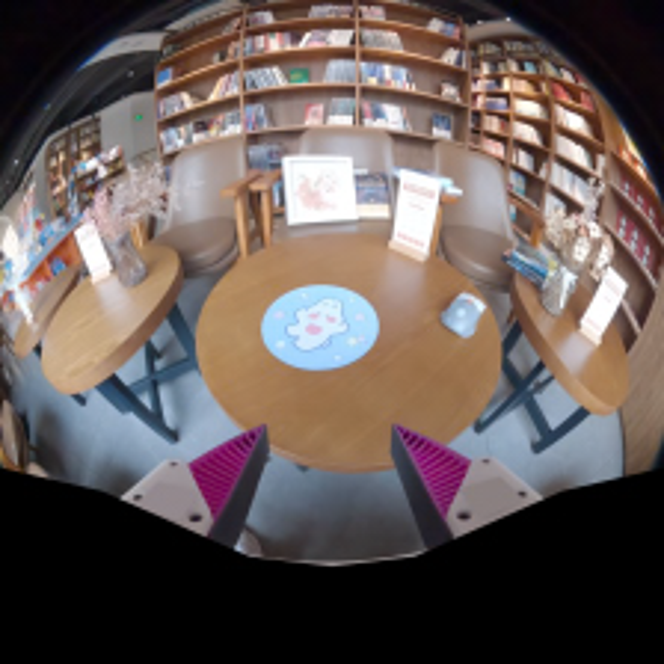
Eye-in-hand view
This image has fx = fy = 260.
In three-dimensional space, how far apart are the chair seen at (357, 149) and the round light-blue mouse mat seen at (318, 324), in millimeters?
961 mm
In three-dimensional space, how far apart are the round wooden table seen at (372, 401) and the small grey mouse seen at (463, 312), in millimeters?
237 mm
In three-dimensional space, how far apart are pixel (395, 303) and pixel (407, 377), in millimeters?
170 mm
